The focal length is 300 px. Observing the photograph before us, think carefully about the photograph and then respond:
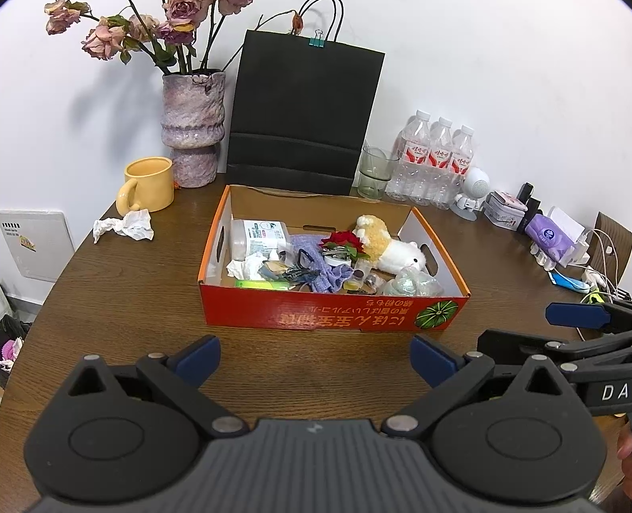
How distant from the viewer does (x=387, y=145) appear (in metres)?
0.670

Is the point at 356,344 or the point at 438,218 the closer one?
the point at 356,344

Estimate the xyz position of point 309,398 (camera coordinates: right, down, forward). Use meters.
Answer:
(-0.007, 0.148, 0.286)

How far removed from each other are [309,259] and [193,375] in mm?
334

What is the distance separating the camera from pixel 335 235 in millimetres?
421

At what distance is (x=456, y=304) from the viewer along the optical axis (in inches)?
13.91

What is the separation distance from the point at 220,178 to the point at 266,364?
465mm

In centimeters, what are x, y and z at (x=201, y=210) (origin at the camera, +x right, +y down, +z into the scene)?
(-21.2, -8.6, 52.2)

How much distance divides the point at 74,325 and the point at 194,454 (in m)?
0.372

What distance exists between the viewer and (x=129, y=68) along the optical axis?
483 mm

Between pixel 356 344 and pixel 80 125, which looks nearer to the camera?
pixel 356 344

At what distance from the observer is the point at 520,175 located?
0.723 meters

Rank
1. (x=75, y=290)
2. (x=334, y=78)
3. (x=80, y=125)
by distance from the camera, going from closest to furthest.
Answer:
(x=75, y=290)
(x=334, y=78)
(x=80, y=125)

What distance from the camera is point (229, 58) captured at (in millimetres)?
508

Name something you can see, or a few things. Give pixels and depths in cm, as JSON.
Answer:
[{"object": "orange cardboard box", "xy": [309, 316], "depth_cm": 33.3}, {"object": "red flower", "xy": [341, 240], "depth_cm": 42.0}, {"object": "yellow mug", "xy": [148, 190], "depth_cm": 46.3}, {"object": "purple cloth", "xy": [329, 271], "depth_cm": 41.3}, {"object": "white plush sheep", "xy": [397, 252], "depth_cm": 44.1}, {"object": "black paper bag", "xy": [301, 116], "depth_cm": 51.0}]

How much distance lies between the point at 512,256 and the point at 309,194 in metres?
0.525

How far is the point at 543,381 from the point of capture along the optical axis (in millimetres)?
68

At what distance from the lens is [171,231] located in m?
0.458
